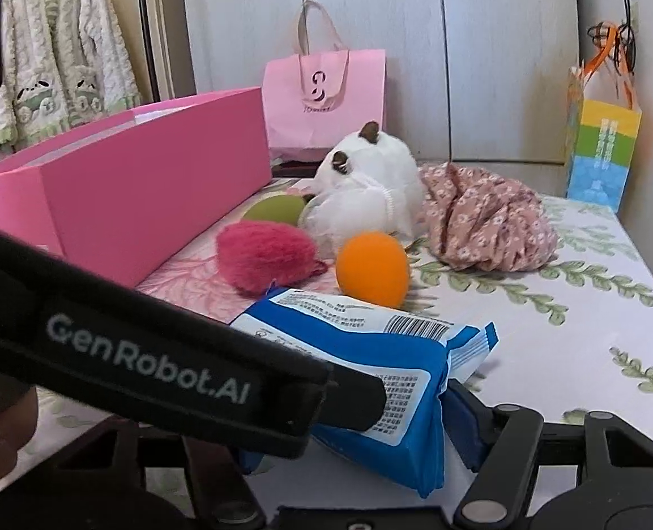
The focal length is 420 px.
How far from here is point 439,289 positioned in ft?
0.788

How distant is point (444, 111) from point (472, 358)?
98.6 cm

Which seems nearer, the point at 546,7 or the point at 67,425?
the point at 67,425

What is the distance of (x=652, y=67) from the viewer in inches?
18.10

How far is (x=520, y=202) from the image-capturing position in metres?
0.247

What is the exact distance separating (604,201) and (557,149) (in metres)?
0.425

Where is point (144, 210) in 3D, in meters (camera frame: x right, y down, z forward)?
(-0.134, -0.041, 0.288)

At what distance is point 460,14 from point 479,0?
6.4cm

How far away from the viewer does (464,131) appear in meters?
1.009

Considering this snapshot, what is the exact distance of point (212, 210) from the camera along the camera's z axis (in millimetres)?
371

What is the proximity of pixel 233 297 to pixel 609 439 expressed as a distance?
0.733ft

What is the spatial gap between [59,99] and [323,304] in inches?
47.84

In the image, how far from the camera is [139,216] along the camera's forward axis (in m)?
0.284

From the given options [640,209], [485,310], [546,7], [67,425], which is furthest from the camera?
[546,7]

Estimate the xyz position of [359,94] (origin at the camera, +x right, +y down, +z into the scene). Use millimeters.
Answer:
(70, -394, 914)

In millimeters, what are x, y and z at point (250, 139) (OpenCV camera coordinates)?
(-80, -129, 419)

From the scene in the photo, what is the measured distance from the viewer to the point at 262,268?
0.781 feet

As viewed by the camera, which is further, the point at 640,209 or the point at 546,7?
the point at 546,7

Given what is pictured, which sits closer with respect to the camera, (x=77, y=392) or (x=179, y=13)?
(x=77, y=392)

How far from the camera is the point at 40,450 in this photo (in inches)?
5.96

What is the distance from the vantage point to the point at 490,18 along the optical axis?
852 millimetres

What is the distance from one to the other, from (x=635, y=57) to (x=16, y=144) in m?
1.452

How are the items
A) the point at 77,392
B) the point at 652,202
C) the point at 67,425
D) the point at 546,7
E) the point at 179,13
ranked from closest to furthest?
the point at 77,392
the point at 67,425
the point at 652,202
the point at 546,7
the point at 179,13
